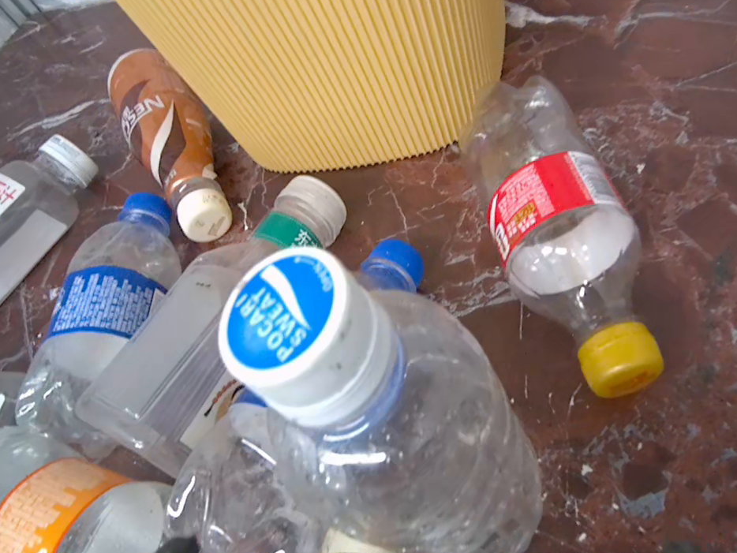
1. I'm curious how wide the blue-and-white cap located at 308,336 is. Roughly is fine.
~4cm
